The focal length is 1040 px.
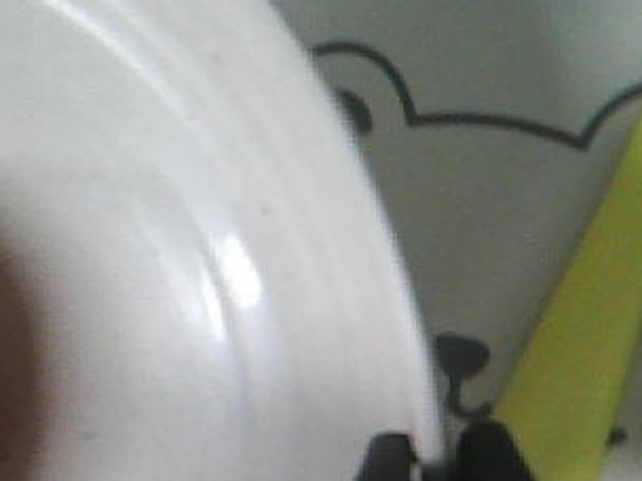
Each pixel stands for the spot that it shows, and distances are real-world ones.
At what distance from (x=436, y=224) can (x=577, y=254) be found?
3.1 centimetres

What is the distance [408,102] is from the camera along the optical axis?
21.2 cm

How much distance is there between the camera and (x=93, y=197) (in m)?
0.158

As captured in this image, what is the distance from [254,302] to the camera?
0.490 feet

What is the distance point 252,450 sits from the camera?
153 millimetres

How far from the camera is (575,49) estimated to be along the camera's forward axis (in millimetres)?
199

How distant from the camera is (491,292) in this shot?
8.01 inches

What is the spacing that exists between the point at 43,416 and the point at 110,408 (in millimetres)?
12

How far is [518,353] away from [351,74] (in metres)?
0.067

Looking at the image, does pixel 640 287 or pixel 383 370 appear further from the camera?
pixel 640 287

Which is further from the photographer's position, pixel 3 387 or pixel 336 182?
pixel 3 387

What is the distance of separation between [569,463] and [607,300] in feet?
0.102

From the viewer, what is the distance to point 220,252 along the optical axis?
15.1cm

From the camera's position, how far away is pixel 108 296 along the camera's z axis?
16.0 cm

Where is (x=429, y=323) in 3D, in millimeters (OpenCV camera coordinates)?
(22, 17, 208)

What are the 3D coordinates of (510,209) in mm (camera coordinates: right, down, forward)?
(37, -6, 203)

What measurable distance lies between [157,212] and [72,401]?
0.034 m

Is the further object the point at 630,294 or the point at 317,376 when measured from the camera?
the point at 630,294

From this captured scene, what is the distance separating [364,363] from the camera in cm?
14.0

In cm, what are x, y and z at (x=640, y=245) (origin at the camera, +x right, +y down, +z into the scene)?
(5.9, 0.1, 18.7)

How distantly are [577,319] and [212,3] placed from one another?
0.306 ft
